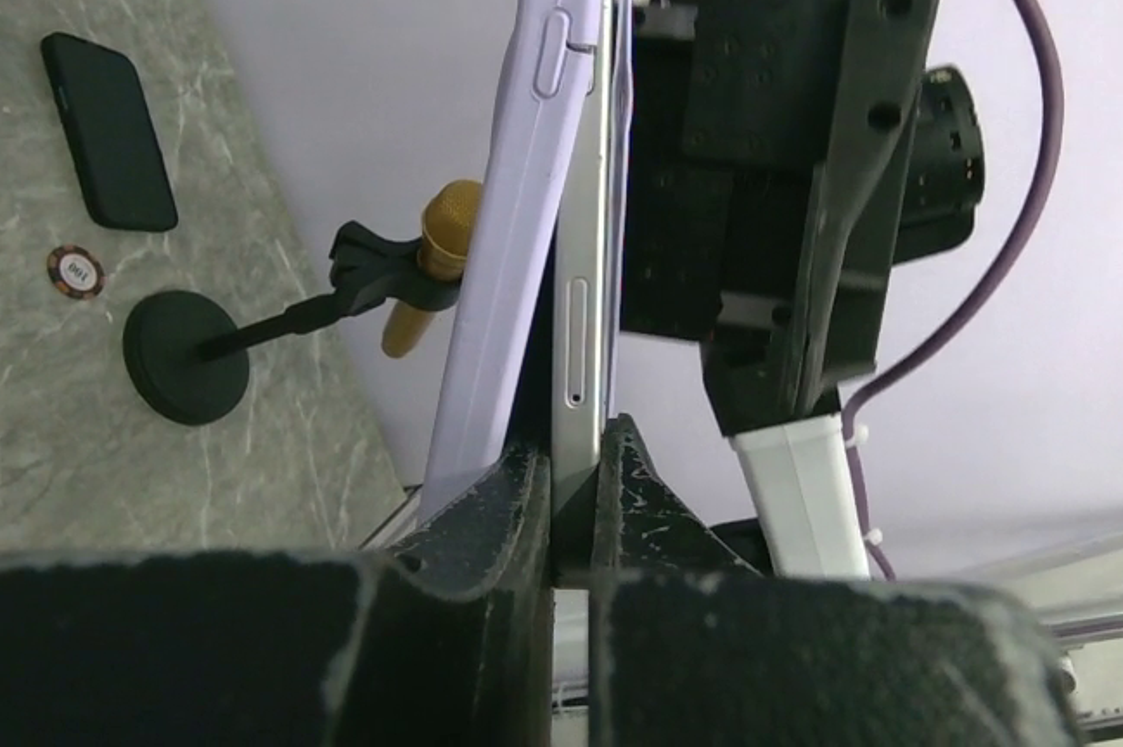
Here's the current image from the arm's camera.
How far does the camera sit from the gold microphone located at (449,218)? ~18.2 inches.
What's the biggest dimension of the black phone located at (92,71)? ~6.1 inches.
